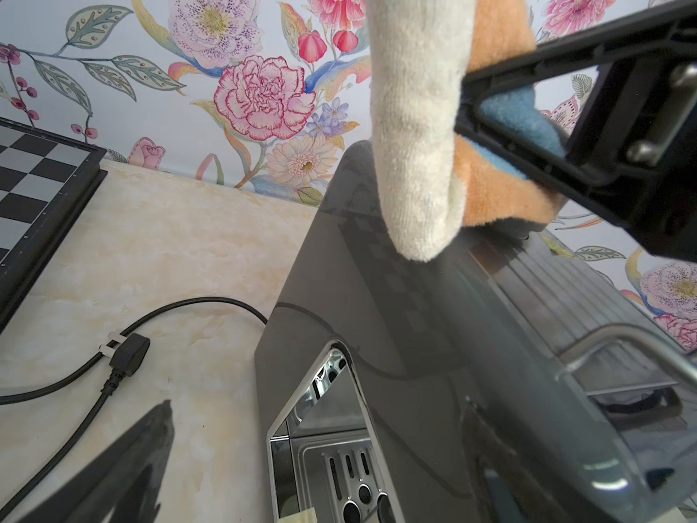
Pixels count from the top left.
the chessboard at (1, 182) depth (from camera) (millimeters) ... 318
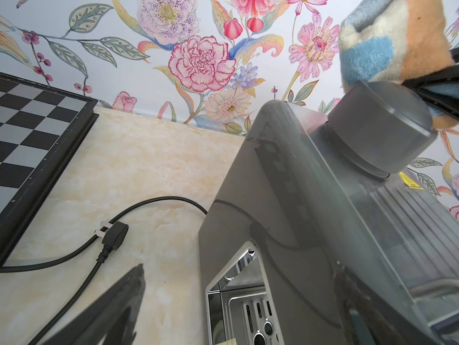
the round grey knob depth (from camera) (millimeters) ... 131
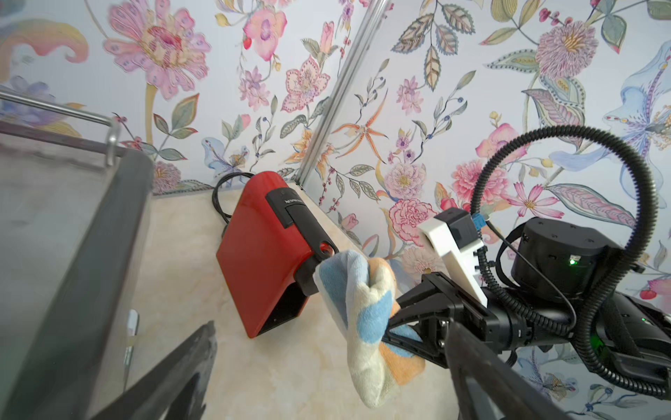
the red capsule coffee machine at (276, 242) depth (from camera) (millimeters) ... 346
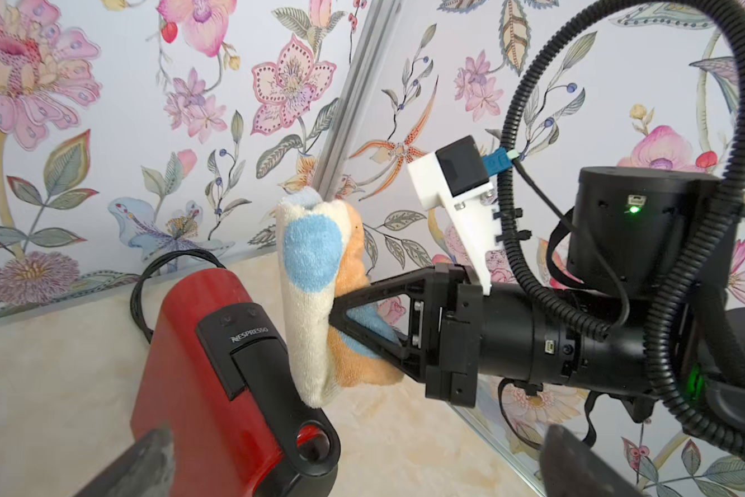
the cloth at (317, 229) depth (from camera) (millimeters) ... 224
